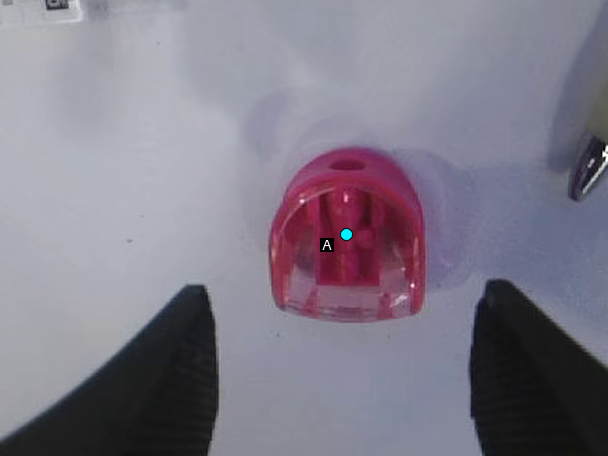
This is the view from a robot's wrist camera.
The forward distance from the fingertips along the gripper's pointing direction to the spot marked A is 3.4 cm.
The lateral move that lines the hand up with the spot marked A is 0.2 cm right.
